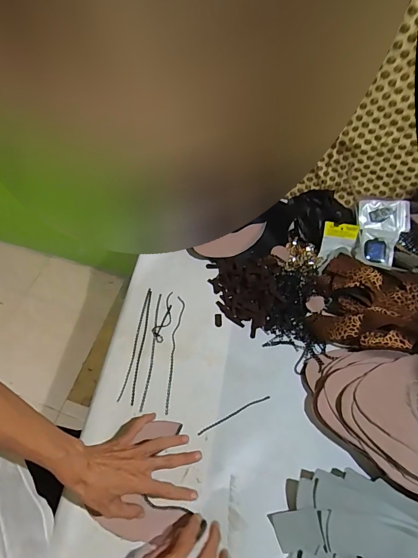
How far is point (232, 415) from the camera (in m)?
0.583
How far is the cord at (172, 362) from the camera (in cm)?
63.9
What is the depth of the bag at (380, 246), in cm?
71.5
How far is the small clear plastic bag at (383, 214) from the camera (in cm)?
73.4
